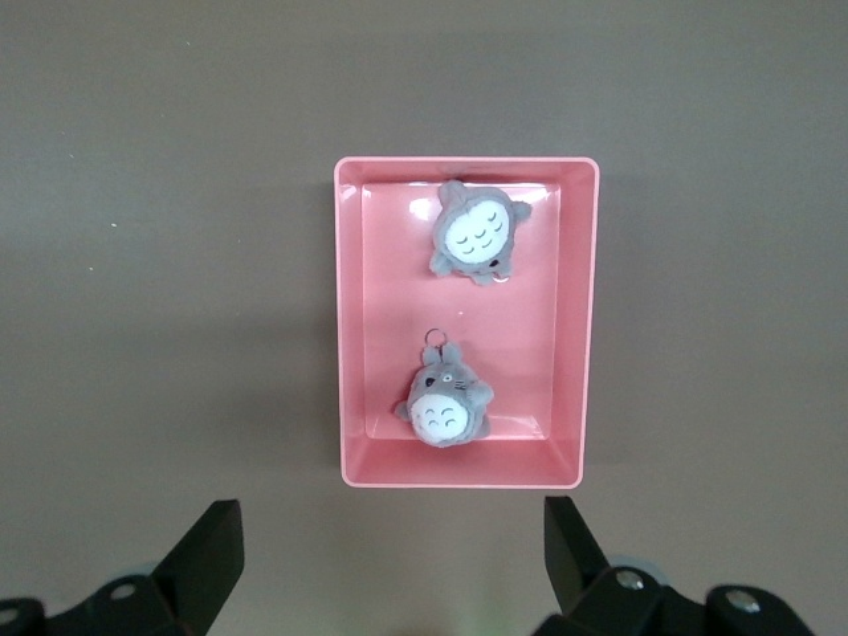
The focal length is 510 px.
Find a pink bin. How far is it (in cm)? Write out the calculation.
Location: (347, 330)
Edge pixels: (465, 158), (465, 486)
Apparent size = 486 − 158 = 328 px
True size ≈ 32.4 cm
Distance = focal length × true size / apparent size = 510 × 32.4 / 328 = 50.4 cm
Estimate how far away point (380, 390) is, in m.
0.60
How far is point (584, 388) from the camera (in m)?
0.50
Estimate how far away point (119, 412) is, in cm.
61.4
